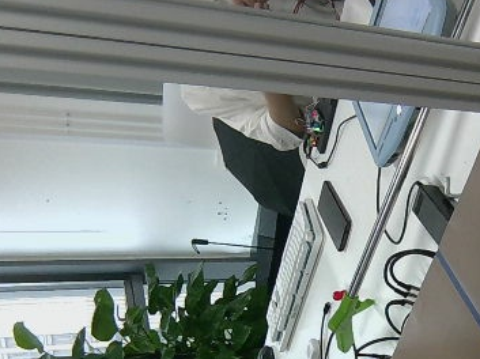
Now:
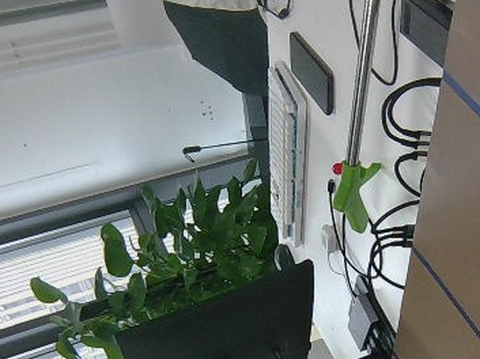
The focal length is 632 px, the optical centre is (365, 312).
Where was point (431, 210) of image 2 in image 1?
[407, 347]
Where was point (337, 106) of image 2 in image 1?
[349, 247]
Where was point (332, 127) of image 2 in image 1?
[340, 261]
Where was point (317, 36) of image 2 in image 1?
[346, 190]
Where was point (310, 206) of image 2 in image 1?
[303, 319]
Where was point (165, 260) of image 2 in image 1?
[147, 335]
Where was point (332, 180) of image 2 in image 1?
[329, 303]
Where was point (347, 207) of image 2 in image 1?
[339, 329]
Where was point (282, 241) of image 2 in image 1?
[268, 343]
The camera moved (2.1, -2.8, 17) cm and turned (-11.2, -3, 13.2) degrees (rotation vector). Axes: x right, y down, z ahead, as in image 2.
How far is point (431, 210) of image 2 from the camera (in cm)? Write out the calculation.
Same point in image 1: (407, 347)
Lens distortion: small
With the camera's turn undone = (407, 347) rotated by (11.2, 3, -13.2) degrees = (433, 209)
Disparity in x = 433 − 431 = 2 px, too small to triangulate
Depth ≈ 72.3 cm
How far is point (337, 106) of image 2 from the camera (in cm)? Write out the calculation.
Same point in image 1: (349, 247)
Lens distortion: small
With the camera's turn undone = (349, 247) rotated by (11.2, 3, -13.2) degrees = (352, 121)
Disparity in x = 352 − 337 = 15 px
Pixels from centre = 352 − 365 = -13 px
Depth = (focal length × move right − pixels from centre × move ahead) / disparity = (632 × 2.1 − (-13) × 17) / 15 = (1327.2 − (-221)) / 15 = 1548.2 / 15 = 103.2 cm
